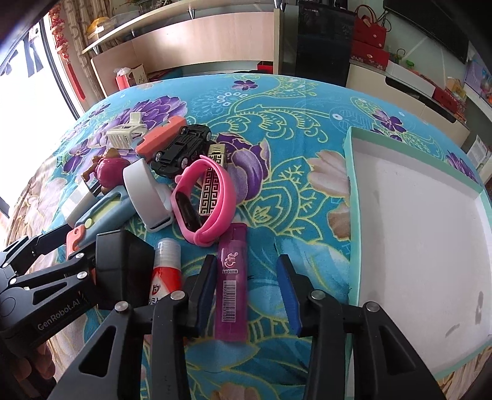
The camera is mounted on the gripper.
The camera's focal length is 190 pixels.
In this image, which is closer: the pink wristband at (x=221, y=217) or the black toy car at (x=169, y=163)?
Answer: The pink wristband is the nearer one.
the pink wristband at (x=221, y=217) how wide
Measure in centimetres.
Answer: Maybe 4.9 cm.
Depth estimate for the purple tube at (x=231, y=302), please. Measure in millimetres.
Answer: Looks like 101 mm.
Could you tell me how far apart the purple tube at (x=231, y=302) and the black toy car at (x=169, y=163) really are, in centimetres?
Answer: The distance is about 12.2 cm.
